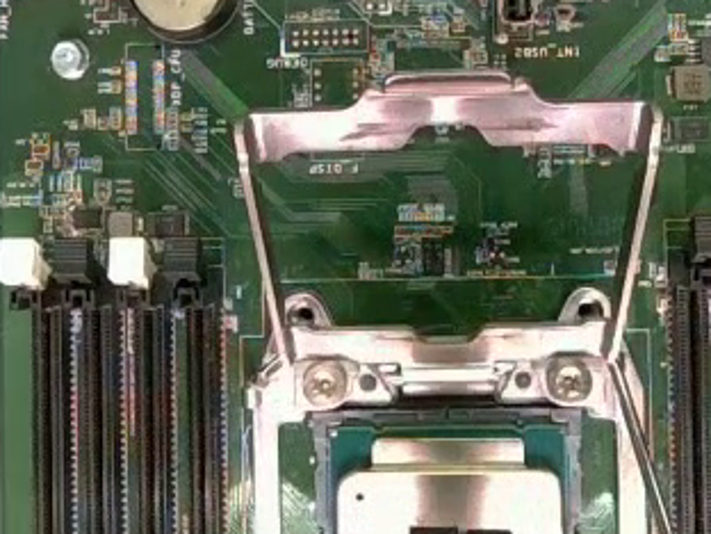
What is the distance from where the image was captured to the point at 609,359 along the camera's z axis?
171mm

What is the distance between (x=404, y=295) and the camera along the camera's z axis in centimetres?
17.8

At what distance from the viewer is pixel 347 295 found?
0.588 feet

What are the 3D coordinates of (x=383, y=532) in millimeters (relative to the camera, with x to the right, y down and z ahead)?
(5, 49, 173)

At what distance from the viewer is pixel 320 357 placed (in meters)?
0.175

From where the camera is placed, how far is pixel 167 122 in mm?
181

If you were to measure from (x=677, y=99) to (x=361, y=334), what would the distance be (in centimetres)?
7.6

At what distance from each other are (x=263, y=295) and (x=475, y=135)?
0.052 metres

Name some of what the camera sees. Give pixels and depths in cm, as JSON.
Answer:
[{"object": "cpu cover", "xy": [440, 110], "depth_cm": 16.7}, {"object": "green board", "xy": [452, 231], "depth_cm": 17.7}]

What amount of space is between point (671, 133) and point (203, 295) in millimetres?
96

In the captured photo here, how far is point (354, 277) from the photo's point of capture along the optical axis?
0.587 feet

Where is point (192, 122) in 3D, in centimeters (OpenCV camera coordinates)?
(-3.3, -2.9, 18.0)

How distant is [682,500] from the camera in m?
0.174

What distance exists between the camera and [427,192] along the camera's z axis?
0.177 meters
